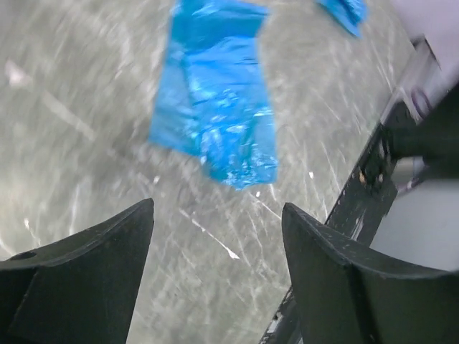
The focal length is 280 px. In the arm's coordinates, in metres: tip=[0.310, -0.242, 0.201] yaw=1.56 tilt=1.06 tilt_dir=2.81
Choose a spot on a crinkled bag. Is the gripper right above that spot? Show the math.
Crinkled bag: at (212, 112)
Spot straight below the gripper: (143, 202)
Offset right in the image ≈ 0.080 m
Offset up in the image ≈ 0.114 m
Image right, in the arm's axes = (cos(yaw), sin(yaw)) = (cos(1.56), sin(1.56)) = (0.011, 1.000)
Image up, in the arm's axes = (-sin(yaw), cos(yaw)) = (-1.000, 0.011)
Move = offset right × image right + offset up × image up = 0.080 × (0.011, 1.000) + 0.114 × (-1.000, 0.011) = (-0.113, 0.081) m
New position = tip + move = (0.310, -0.242) + (-0.113, 0.081) = (0.197, -0.161) m
Length of the move = √((-0.113)² + 0.081²) = 0.139 m
Lined up (within 0.02 m)? 0.139 ≥ 0.02, so no
